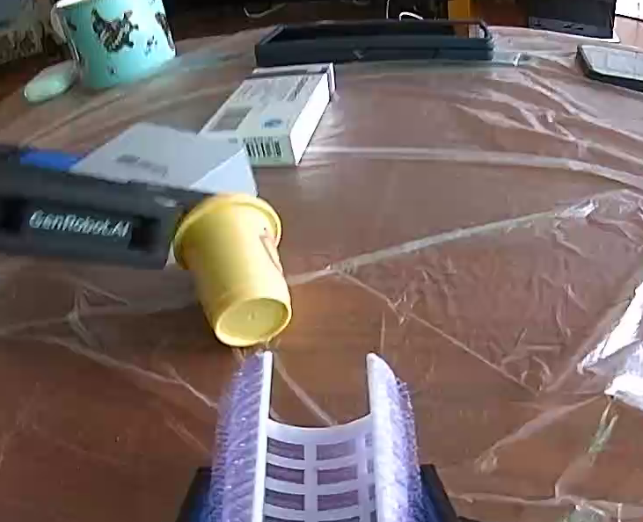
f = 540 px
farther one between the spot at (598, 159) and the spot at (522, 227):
spot at (598, 159)
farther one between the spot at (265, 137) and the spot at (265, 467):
spot at (265, 137)
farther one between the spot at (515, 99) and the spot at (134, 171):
spot at (515, 99)
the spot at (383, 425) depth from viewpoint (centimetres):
10
